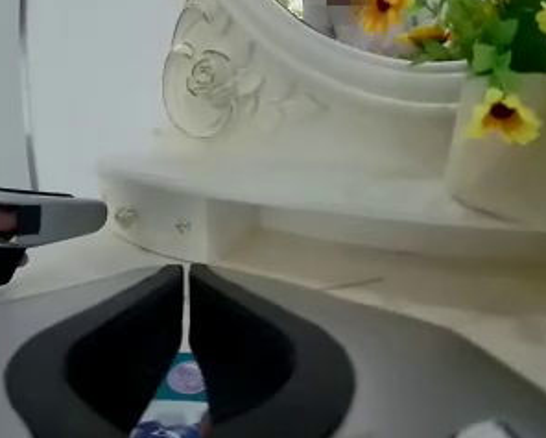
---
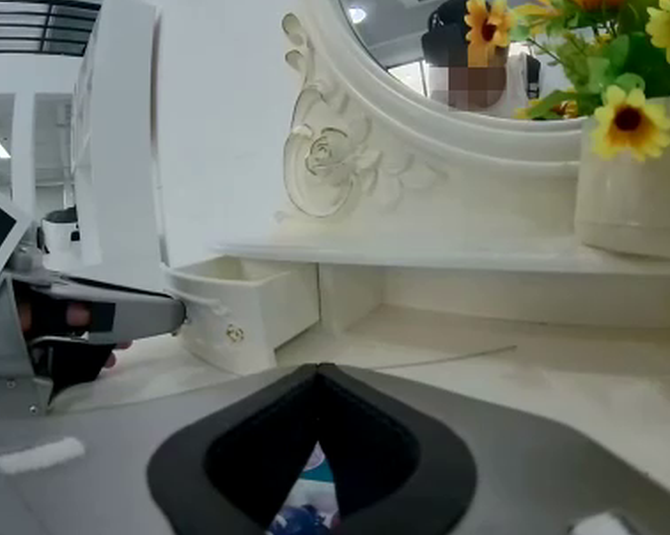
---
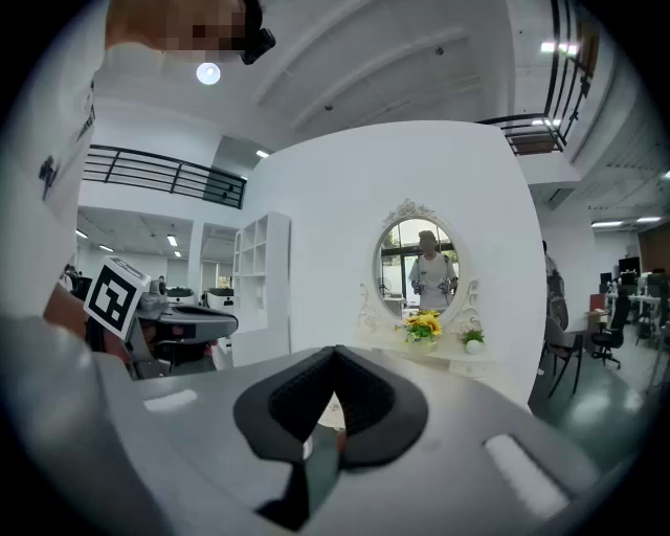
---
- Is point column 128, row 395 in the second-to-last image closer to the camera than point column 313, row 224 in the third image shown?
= yes
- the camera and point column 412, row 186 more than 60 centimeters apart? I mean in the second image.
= no
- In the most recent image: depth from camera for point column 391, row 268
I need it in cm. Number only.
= 88.3
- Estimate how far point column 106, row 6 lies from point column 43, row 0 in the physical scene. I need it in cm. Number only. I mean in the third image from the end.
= 43.2
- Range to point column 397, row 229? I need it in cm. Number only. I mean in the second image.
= 29.7
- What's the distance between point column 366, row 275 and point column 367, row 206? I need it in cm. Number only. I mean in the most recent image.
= 47.3
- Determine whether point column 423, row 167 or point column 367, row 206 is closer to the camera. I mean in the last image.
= point column 423, row 167
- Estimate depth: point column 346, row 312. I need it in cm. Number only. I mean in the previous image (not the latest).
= 25.9
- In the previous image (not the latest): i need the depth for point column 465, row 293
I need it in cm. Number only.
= 26.7
